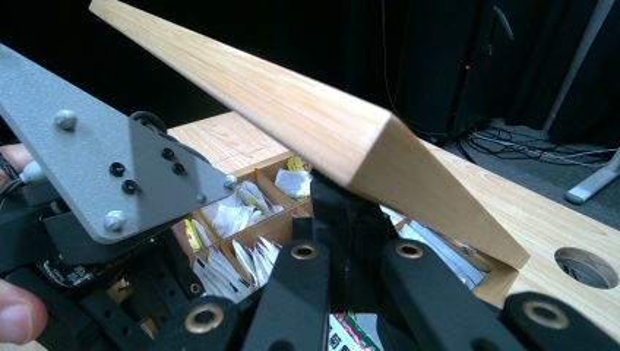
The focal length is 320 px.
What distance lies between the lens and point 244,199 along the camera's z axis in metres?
0.30

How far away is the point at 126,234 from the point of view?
0.10 meters

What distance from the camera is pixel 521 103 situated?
6.805 feet

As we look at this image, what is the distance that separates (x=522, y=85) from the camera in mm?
2026

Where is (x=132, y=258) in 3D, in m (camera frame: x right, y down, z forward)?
(-0.081, 0.038, 0.145)

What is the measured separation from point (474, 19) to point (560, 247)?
1515mm

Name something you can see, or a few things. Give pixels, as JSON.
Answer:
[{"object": "lid", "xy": [293, 110]}]

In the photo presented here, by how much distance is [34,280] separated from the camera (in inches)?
4.64

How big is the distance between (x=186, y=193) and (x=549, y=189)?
1.88 metres

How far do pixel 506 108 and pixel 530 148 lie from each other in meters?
0.41

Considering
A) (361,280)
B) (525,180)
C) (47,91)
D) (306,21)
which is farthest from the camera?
(525,180)

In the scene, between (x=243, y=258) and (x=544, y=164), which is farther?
(x=544, y=164)

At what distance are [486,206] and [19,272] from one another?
413 mm

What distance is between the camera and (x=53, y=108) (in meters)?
0.10

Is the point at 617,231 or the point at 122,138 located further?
the point at 617,231

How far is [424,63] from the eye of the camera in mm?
1716

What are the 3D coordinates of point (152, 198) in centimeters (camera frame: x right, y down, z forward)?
(-5.6, 0.8, 11.2)

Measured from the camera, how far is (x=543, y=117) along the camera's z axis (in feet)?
6.73
